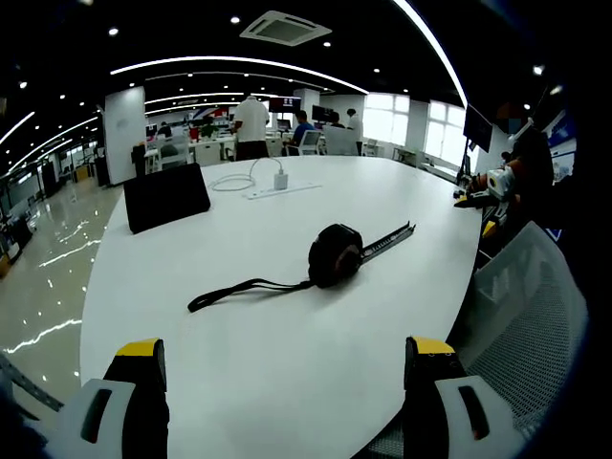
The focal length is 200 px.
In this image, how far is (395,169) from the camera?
4.249 feet

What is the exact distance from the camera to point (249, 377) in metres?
0.179

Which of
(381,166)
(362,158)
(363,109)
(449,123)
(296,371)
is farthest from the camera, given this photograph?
(363,109)

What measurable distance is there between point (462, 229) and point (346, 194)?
44.1 centimetres

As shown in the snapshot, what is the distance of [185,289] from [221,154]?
3405mm

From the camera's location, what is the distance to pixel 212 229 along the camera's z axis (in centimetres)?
42.3

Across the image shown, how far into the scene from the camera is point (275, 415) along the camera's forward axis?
0.145 m

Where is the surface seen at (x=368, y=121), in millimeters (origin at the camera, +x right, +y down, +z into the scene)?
(2487, -4025, 5596)

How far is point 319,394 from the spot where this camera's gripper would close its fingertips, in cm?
11.2

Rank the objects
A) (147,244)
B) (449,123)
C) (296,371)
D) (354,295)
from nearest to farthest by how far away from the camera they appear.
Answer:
(296,371)
(354,295)
(147,244)
(449,123)

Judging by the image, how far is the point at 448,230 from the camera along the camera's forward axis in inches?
19.69

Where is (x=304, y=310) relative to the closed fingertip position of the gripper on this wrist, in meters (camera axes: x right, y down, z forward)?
(0.011, 0.031, 0.147)

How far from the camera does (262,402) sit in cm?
15.7

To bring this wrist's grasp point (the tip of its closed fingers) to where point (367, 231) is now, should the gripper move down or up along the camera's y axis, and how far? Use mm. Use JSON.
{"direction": "up", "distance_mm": 84}

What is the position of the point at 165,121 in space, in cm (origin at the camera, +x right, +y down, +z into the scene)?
(-426.8, -404.3, 493.5)

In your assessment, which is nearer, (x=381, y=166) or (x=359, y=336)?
(x=359, y=336)

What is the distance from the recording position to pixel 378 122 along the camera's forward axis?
5340 millimetres

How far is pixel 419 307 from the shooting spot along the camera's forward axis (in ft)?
0.863

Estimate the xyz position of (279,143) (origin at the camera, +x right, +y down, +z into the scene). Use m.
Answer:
(-0.266, -1.869, 3.532)

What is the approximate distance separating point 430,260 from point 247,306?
37.4 cm

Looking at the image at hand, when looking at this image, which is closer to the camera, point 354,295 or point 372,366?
point 372,366

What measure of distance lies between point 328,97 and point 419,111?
362.6 cm

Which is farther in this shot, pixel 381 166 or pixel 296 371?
pixel 381 166

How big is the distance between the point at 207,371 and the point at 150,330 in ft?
0.339

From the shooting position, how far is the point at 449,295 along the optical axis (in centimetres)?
28.1

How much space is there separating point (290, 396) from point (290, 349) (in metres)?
0.058

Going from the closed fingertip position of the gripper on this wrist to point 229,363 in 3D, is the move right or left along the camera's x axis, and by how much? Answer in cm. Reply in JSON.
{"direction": "left", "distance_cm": 7.5}
